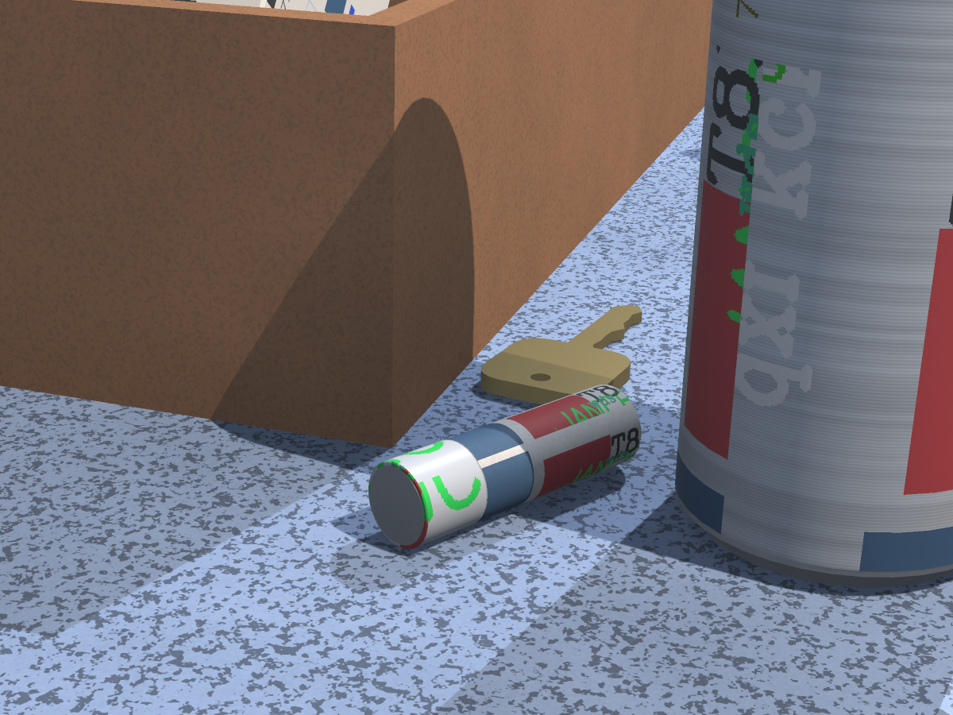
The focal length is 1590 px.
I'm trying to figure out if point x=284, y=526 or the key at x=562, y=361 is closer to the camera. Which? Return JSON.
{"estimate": "point x=284, y=526"}
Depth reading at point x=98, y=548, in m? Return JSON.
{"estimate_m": 0.246}
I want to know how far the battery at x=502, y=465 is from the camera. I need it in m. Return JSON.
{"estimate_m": 0.252}
